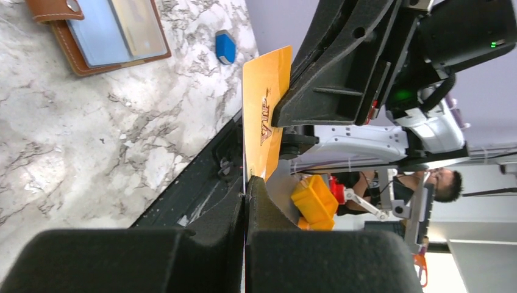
To reach the wallet at pixel (90, 49), which is stationary, would the orange-yellow card at pixel (266, 71) move closer to the camera or farther from the camera?
farther

In the frame, is the orange-yellow card at pixel (266, 71) right or left of the jaws?
right

gripper close to the wallet at pixel (90, 49): should it move right or left to back off?
right

